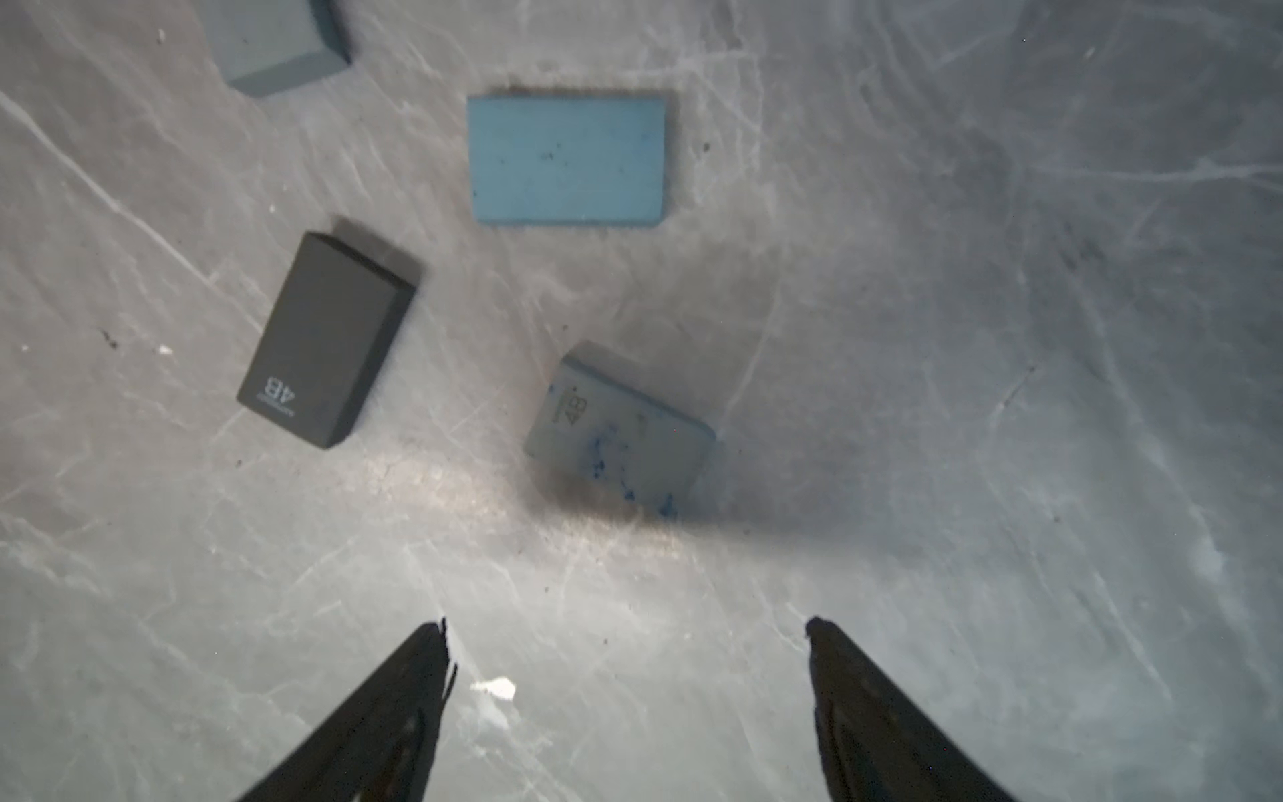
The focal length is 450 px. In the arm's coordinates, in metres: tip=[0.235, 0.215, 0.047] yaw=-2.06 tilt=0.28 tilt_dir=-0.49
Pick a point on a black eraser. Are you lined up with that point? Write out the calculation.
Black eraser: at (341, 307)
Where the gripper would land: (630, 553)
Gap right in the image ≈ -0.069 m
Gap up in the image ≈ 0.065 m
Image right, in the arm's axes = (cos(yaw), sin(yaw)) = (cos(-2.06), sin(-2.06)) = (-0.470, -0.883)
Image up, in the arm's axes = (-sin(yaw), cos(yaw)) = (0.883, -0.470)
Move = gap right × image right + gap up × image up = -0.069 × (-0.470, -0.883) + 0.065 × (0.883, -0.470) = (0.090, 0.030) m
Target = tip + move = (0.235, 0.215) + (0.090, 0.030) = (0.325, 0.245) m
Distance to move = √(0.090² + 0.030²) = 0.095 m
Lined up (within 0.02 m)? 0.095 ≥ 0.02, so no
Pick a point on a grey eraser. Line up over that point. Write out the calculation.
Grey eraser: at (603, 432)
Where the gripper would land: (630, 553)
Gap right in the image ≈ -0.007 m
Gap up in the image ≈ 0.037 m
Image right, in the arm's axes = (cos(yaw), sin(yaw)) = (cos(-2.06), sin(-2.06)) = (-0.470, -0.883)
Image up, in the arm's axes = (-sin(yaw), cos(yaw)) = (0.883, -0.470)
Move = gap right × image right + gap up × image up = -0.007 × (-0.470, -0.883) + 0.037 × (0.883, -0.470) = (0.036, -0.011) m
Target = tip + move = (0.235, 0.215) + (0.036, -0.011) = (0.271, 0.204) m
Distance to move = √(0.036² + (-0.011)²) = 0.038 m
Lined up before the move (within 0.02 m)? 0.038 ≥ 0.02, so no
